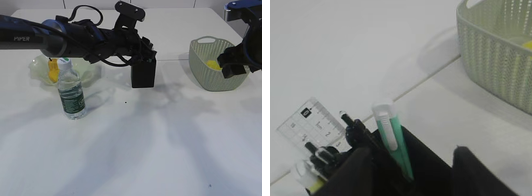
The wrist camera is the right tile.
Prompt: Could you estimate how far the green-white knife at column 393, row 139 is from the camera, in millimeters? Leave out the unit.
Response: 201

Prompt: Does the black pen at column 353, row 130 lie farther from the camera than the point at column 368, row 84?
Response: No

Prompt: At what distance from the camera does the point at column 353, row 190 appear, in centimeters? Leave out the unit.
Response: 9.0

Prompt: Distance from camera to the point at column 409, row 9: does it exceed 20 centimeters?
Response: Yes

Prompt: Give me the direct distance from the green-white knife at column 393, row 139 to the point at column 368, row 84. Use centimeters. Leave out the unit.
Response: 20.0

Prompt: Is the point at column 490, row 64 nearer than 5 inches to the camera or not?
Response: No

